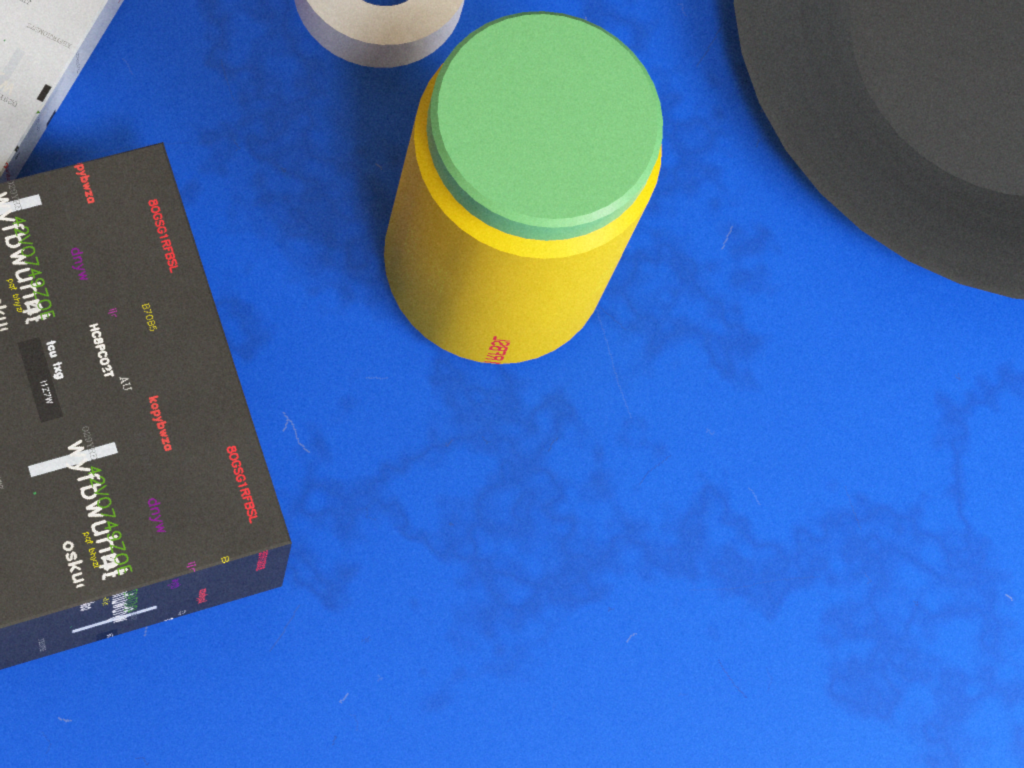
Q: Compared with the spot at (415, 82), is the jar at (522, 185) farther from the camera?
A: No
Q: Of the spot at (17, 477) and the spot at (499, 11), which has the smaller depth?
A: Pretty sure it's the spot at (17, 477).
Q: Farther one, the spot at (836, 289) or the spot at (485, 142)?
A: The spot at (836, 289) is further.
Q: Based on this photo, what's the distance between the spot at (485, 142) and the jar at (522, 185)? [cm]
A: It's about 1.7 centimeters.
Q: Need depth of the spot at (903, 641) from the camera. [cm]
A: Roughly 89.1 centimeters.
Q: From the viewpoint of this shot, is the spot at (277, 581) under 40 centimeters away?
A: No
Q: Estimate, in the real 3D scene, the distance from the spot at (415, 82) to the spot at (17, 477). [cm]
A: I get 22.0 centimeters.
